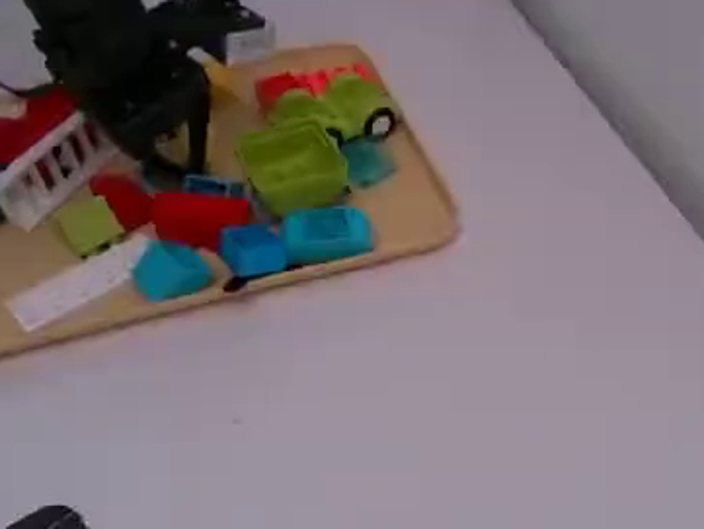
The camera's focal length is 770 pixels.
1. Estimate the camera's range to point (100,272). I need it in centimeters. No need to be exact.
The camera is 51 cm from point (100,272).
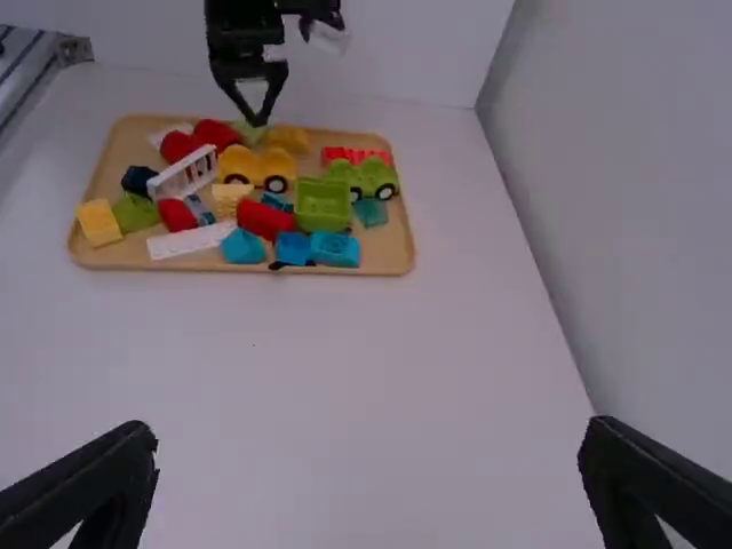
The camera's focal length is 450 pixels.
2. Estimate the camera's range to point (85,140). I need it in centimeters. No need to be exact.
The camera is 57 cm from point (85,140).
